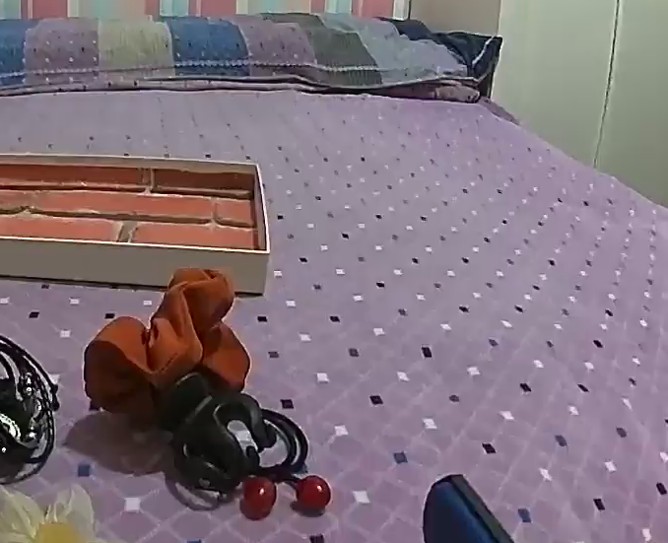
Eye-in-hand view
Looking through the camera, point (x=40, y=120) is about 91.8cm away.
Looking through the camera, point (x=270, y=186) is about 70.4cm away.
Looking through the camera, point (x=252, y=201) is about 65.6cm away.
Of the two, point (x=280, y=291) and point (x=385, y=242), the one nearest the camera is point (x=280, y=291).
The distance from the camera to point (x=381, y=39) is 156.3cm.
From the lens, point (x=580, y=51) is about 154.2cm away.
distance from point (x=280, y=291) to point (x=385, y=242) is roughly 15.7cm
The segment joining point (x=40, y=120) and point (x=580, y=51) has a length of 139.8cm.
